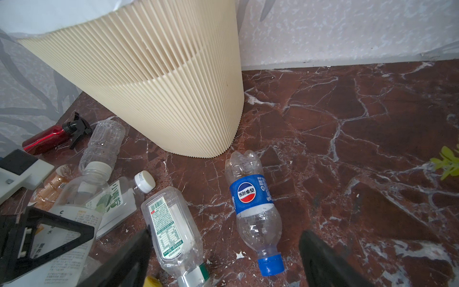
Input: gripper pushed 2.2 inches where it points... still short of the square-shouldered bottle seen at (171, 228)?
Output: yep
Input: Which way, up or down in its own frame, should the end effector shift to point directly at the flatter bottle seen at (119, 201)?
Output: down
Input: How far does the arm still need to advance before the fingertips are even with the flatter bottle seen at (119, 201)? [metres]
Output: 0.158
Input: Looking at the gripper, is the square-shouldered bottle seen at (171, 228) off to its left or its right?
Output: left
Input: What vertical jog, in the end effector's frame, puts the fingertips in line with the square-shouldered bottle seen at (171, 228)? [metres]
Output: down: 0.113
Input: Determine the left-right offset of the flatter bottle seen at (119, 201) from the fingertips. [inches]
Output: left: 7.3
